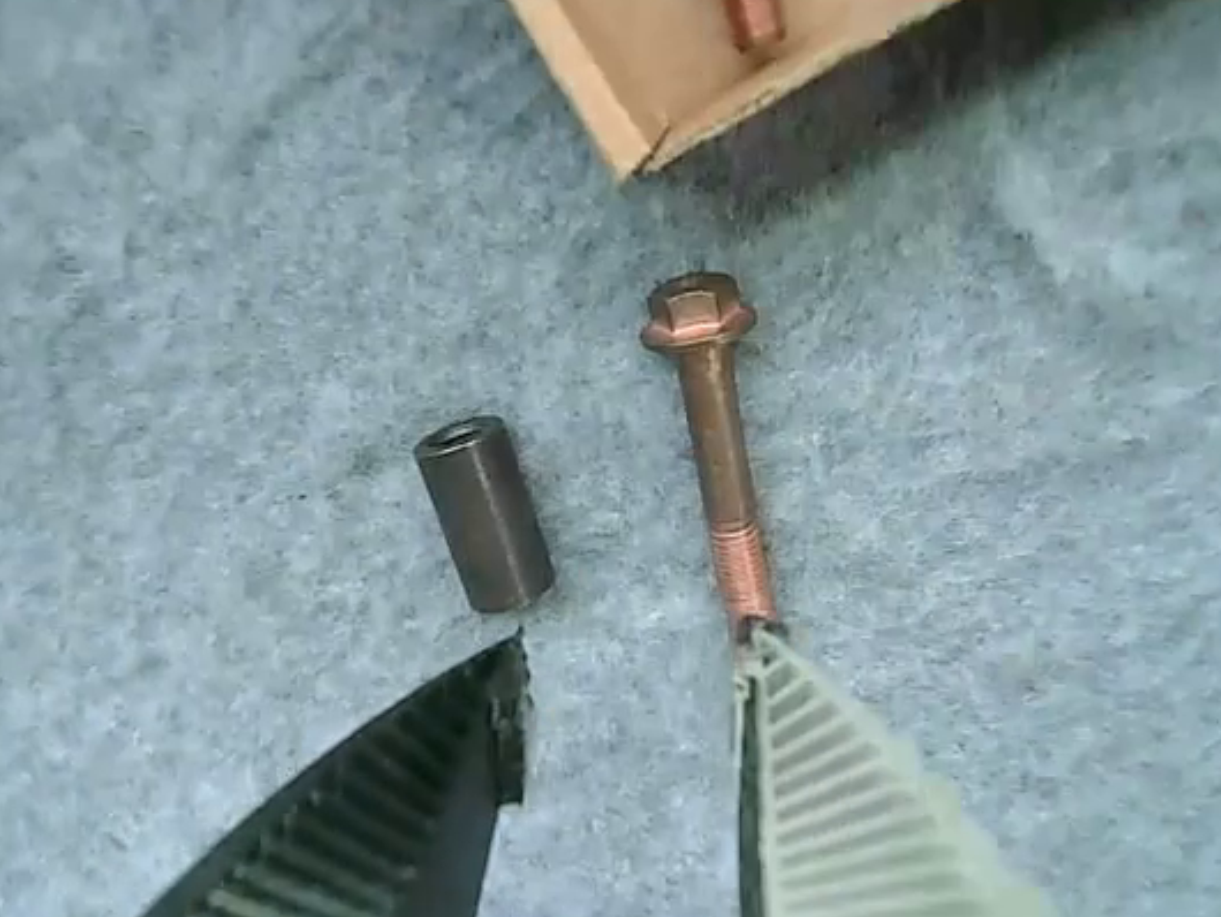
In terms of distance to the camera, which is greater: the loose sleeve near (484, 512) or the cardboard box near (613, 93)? The more distant is the loose sleeve.
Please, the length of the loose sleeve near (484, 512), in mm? Estimated 37 millimetres.
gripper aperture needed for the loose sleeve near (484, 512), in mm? 17 millimetres or so.
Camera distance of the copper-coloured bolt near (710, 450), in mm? I'd estimate 186 millimetres.
